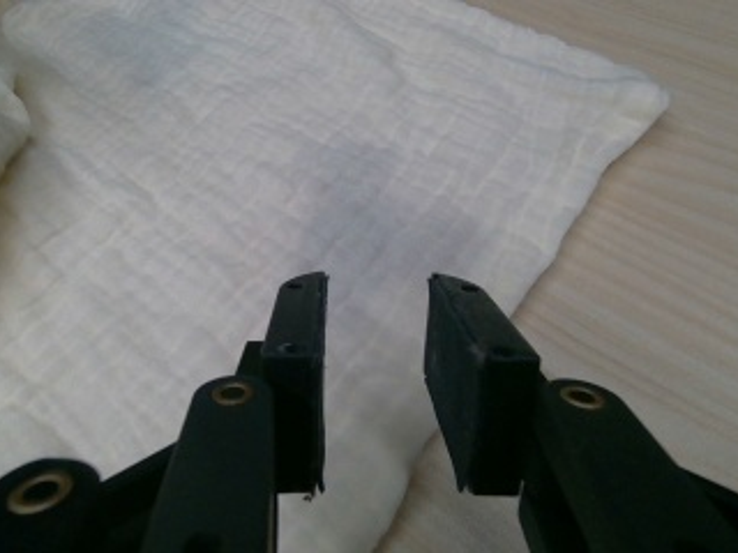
**Question:** From where the camera stands, is pixel (72, 35) or the cloth at (243, 173) closer?
A. the cloth at (243, 173)
B. pixel (72, 35)
**Answer:** A. the cloth at (243, 173)

**Question:** Work out how far the table at (716, 231) is from pixel (485, 418).
A. 3.3 cm
B. 14.2 cm
C. 6.8 cm
D. 29.5 cm
**Answer:** B. 14.2 cm

**Question:** How much is the distance from the cloth at (243, 173) to pixel (100, 28)?
A. 1.8 cm
B. 3.5 cm
C. 13.7 cm
D. 7.0 cm
**Answer:** C. 13.7 cm

**Question:** Please determine how far apart pixel (503, 385) and pixel (72, 35) are.
A. 48.7 cm
B. 27.5 cm
C. 15.5 cm
D. 8.8 cm
**Answer:** B. 27.5 cm

**Question:** How long would a straight line from pixel (199, 349) to pixel (47, 381) be?
A. 8.8 cm
B. 2.5 cm
C. 4.7 cm
**Answer:** C. 4.7 cm

